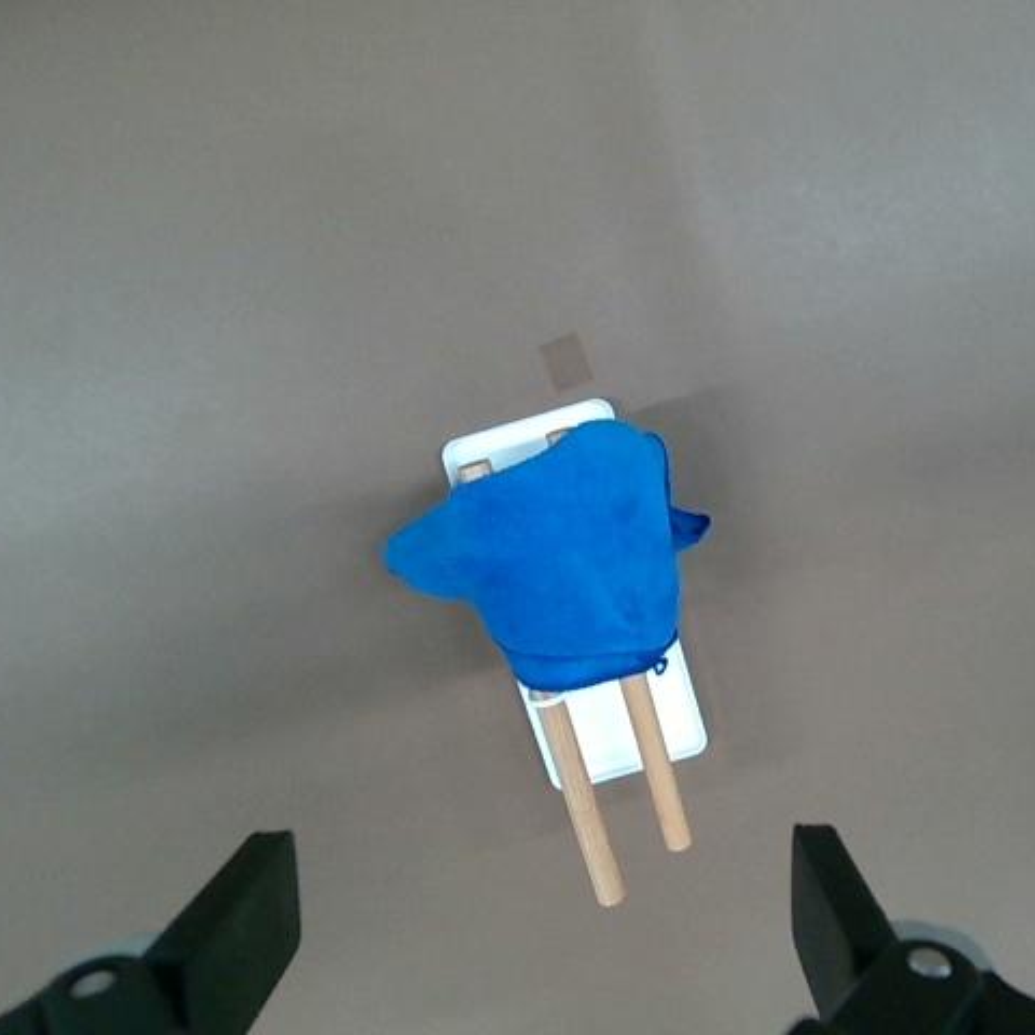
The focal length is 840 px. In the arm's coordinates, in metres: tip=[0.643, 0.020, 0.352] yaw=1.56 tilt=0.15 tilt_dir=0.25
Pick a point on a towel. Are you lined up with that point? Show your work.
Towel: pixel (559, 544)
Going straight down, the gripper lands at: (559, 552)
Error right in the picture ≈ 0.000 m
Error up in the picture ≈ 0.003 m
Picture right, in the arm's axes = (cos(yaw), sin(yaw)) = (cos(1.56), sin(1.56)) = (0.011, 1.000)
Picture up, in the arm's axes = (-sin(yaw), cos(yaw)) = (-1.000, 0.011)
Move = error right × picture right + error up × picture up = 0.000 × (0.011, 1.000) + 0.003 × (-1.000, 0.011) = (-0.003, 0.000) m
Goal = tip + move = (0.643, 0.020) + (-0.003, 0.000) = (0.640, 0.020) m
Length of the move = √((-0.003)² + 0.000²) = 0.003 m
Lined up (within 0.02 m)? 0.003 < 0.02, so yes
